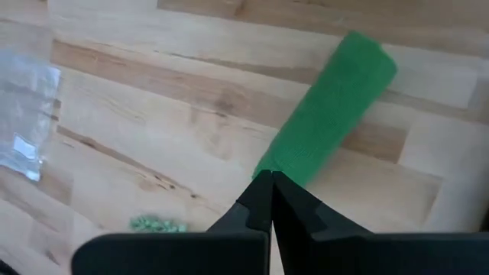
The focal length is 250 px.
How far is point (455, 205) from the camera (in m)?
0.177
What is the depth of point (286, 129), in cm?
20.3
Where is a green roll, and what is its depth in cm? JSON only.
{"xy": [357, 75], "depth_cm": 18.3}
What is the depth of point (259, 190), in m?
0.084
